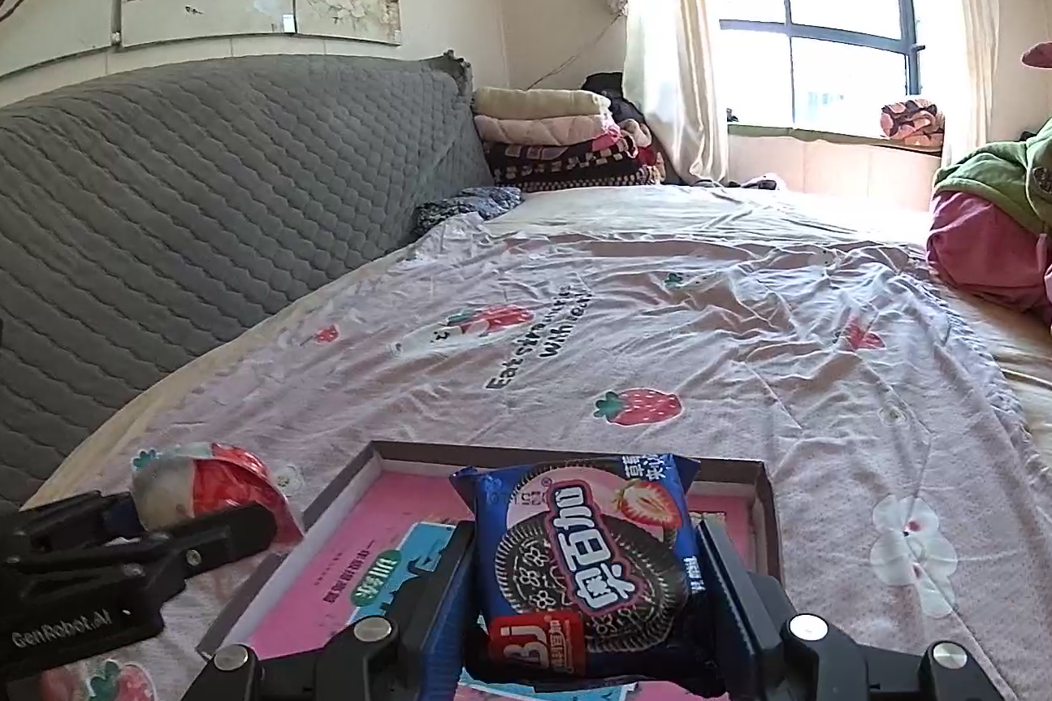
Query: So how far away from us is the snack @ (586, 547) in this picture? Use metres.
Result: 0.103m
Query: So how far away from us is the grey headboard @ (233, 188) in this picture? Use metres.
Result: 0.704m
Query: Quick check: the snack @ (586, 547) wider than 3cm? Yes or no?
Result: yes
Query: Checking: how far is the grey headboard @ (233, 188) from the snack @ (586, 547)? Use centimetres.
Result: 101.1cm
